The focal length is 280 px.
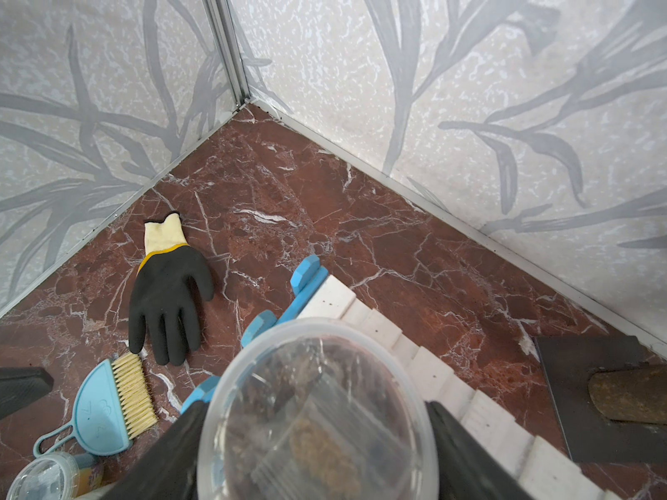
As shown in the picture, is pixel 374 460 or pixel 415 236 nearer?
pixel 374 460

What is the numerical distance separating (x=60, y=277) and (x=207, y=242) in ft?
0.83

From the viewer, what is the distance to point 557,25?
0.952 feet

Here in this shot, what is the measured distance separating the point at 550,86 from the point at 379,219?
268mm

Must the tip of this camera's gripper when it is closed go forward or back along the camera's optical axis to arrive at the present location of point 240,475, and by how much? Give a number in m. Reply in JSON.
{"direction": "back", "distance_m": 0.019}

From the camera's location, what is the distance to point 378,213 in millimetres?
515

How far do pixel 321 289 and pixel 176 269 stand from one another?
0.36 meters

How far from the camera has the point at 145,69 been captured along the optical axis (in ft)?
1.56

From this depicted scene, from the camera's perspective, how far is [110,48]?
420mm

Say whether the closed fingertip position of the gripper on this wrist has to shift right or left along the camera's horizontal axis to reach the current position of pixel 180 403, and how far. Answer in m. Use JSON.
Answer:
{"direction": "left", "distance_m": 0.211}

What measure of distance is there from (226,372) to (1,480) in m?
0.54

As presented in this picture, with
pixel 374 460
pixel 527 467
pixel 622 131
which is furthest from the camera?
pixel 622 131

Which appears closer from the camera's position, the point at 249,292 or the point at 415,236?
the point at 249,292

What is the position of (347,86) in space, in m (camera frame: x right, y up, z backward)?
(0.023, 0.259, -0.483)

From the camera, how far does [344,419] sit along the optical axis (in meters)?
0.08

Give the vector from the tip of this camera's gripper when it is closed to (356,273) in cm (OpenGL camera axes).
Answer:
(4.2, 1.5, -37.3)

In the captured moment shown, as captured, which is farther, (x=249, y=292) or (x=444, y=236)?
(x=444, y=236)

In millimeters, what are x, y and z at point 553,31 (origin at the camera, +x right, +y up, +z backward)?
(216, 201, -294)

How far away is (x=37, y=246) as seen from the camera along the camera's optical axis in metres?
0.47

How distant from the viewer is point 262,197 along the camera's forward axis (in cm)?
52.3

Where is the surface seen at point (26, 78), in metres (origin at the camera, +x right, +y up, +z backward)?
(-0.426, 0.223, -0.361)

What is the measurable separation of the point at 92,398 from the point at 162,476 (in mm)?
460

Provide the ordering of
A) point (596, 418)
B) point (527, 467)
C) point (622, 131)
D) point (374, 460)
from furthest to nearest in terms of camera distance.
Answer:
point (596, 418) → point (622, 131) → point (527, 467) → point (374, 460)

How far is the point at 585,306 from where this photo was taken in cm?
46.8

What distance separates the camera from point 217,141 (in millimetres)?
576

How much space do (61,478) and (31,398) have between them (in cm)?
27.2

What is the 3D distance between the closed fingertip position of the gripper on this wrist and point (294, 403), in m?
0.01
